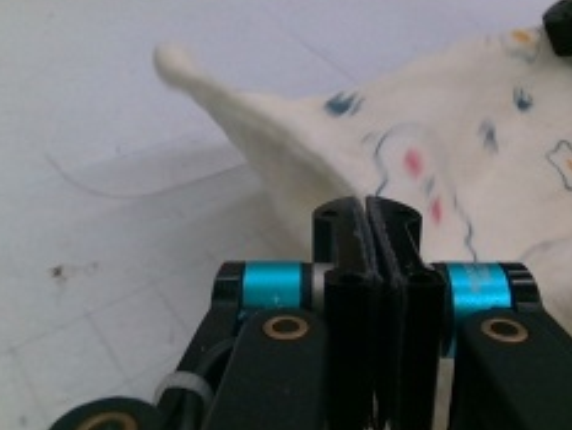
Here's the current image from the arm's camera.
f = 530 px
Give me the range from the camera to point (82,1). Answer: About 283 millimetres.
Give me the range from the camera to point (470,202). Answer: About 169 millimetres.
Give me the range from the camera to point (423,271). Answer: About 79 millimetres.
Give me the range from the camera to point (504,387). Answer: About 60 millimetres.
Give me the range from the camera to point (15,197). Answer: About 176 millimetres.
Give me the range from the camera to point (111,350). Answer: About 142 millimetres.
